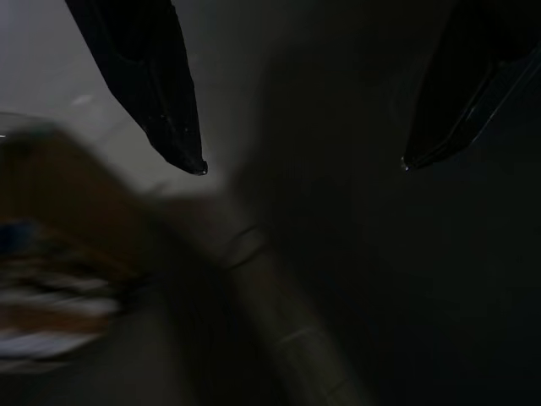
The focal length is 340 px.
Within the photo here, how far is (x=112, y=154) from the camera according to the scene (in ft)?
2.807

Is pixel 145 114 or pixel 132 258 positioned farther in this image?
pixel 132 258

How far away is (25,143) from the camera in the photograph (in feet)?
2.613

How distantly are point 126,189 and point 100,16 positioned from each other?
0.923 metres

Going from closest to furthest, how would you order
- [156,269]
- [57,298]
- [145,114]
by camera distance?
[145,114]
[57,298]
[156,269]

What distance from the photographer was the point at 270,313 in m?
0.791

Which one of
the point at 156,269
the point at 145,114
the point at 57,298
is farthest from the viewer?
the point at 156,269

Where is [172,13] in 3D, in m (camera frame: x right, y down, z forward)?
(-0.021, -0.042, 0.071)

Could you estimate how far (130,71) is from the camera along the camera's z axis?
0.067m

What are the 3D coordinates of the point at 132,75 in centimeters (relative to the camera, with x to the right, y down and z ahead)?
(-2.8, -2.7, 6.7)

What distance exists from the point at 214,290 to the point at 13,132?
60.4cm

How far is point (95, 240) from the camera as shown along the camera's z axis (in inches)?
30.16

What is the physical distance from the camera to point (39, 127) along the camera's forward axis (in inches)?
31.14

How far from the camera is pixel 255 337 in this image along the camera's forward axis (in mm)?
791

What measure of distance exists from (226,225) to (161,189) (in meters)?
0.228

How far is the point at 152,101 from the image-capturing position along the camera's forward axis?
0.239 feet

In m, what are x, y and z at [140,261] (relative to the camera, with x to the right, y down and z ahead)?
(-0.320, 0.129, 0.826)

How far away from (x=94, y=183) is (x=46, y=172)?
10.2 centimetres

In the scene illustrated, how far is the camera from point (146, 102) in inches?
2.89

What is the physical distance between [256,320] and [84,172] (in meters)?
0.562

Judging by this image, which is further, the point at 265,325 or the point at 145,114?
the point at 265,325

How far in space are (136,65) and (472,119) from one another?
0.249 ft

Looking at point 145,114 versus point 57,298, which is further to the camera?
point 57,298
